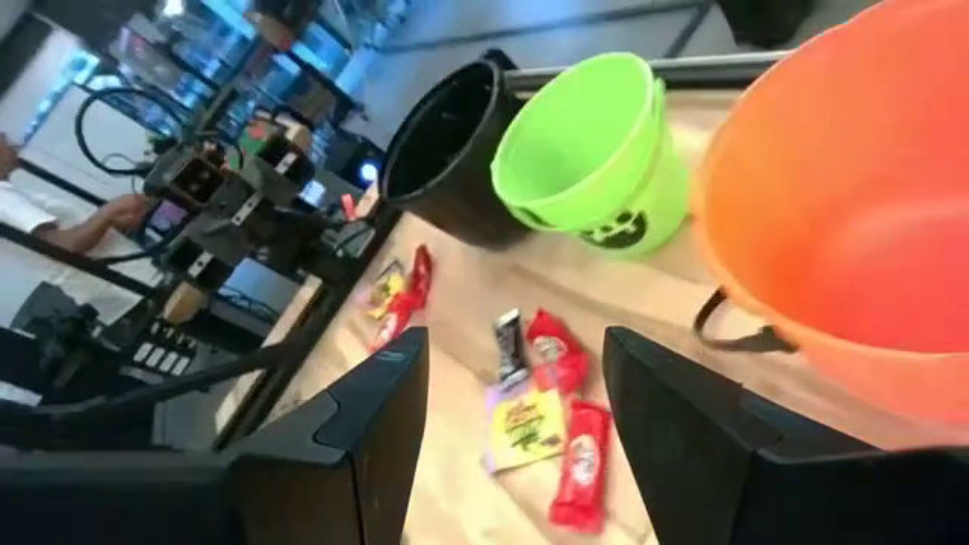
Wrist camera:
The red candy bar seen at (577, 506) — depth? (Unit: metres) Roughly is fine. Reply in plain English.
Around 0.33m.
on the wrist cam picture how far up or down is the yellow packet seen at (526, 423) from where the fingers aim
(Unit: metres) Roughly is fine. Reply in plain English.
Estimate: 0.19m down.
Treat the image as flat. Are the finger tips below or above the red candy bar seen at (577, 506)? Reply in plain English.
The finger tips appear above the red candy bar seen at (577, 506) in the image.
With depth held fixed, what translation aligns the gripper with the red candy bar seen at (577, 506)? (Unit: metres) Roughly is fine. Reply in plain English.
Shift 0.05m right and 0.21m down.
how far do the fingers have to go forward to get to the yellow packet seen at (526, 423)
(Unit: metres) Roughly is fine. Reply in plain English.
0.22m more.
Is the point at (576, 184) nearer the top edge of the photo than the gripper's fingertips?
Yes.
